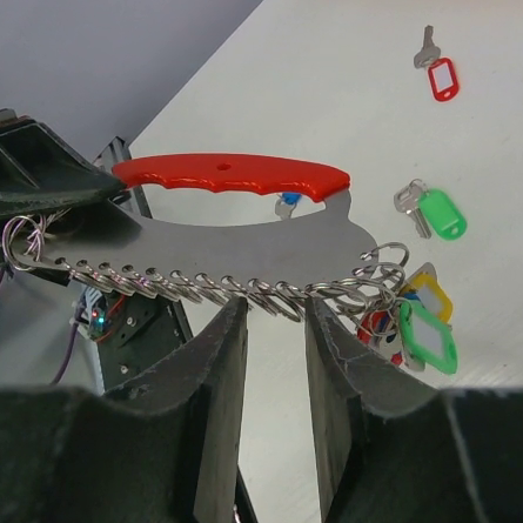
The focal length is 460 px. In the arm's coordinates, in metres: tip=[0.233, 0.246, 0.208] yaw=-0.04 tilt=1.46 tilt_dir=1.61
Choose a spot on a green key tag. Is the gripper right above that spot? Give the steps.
Green key tag: at (427, 336)
Spot straight below the gripper: (281, 307)
Offset right in the image ≈ 0.035 m
Offset up in the image ≈ -0.007 m
Image right, in the arm's axes = (cos(yaw), sin(yaw)) = (cos(-0.04), sin(-0.04)) = (0.999, -0.040)
Image up, in the arm's axes = (-sin(yaw), cos(yaw)) = (0.040, 0.999)
Move = offset right × image right + offset up × image up = 0.035 × (0.999, -0.040) + (-0.007) × (0.040, 0.999) = (0.035, -0.008) m
Target = tip + move = (0.233, 0.246) + (0.035, -0.008) = (0.268, 0.238) m
Length of the move = √(0.035² + (-0.008)²) = 0.036 m
Lined up (within 0.02 m)? 0.036 ≥ 0.02, so no
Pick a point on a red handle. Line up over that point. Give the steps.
Red handle: at (213, 172)
Spot straight below the gripper: (281, 307)
Offset right in the image ≈ -0.037 m
Offset up in the image ≈ 0.076 m
Image right, in the arm's axes = (cos(yaw), sin(yaw)) = (cos(-0.04), sin(-0.04)) = (0.999, -0.040)
Image up, in the arm's axes = (-sin(yaw), cos(yaw)) = (0.040, 0.999)
Move = offset right × image right + offset up × image up = -0.037 × (0.999, -0.040) + 0.076 × (0.040, 0.999) = (-0.034, 0.077) m
Target = tip + move = (0.233, 0.246) + (-0.034, 0.077) = (0.199, 0.323) m
Length of the move = √((-0.034)² + 0.077²) = 0.084 m
Already lined up (within 0.02 m)? 0.084 ≥ 0.02, so no
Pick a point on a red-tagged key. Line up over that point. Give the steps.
Red-tagged key: at (444, 86)
Spot straight below the gripper: (281, 307)
Offset right in the image ≈ 0.046 m
Offset up in the image ≈ 0.269 m
Image right, in the arm's axes = (cos(yaw), sin(yaw)) = (cos(-0.04), sin(-0.04)) = (0.999, -0.040)
Image up, in the arm's axes = (-sin(yaw), cos(yaw)) = (0.040, 0.999)
Move = offset right × image right + offset up × image up = 0.046 × (0.999, -0.040) + 0.269 × (0.040, 0.999) = (0.057, 0.267) m
Target = tip + move = (0.233, 0.246) + (0.057, 0.267) = (0.290, 0.513) m
Length of the move = √(0.057² + 0.267²) = 0.273 m
Already lined up (within 0.02 m)? 0.273 ≥ 0.02, so no
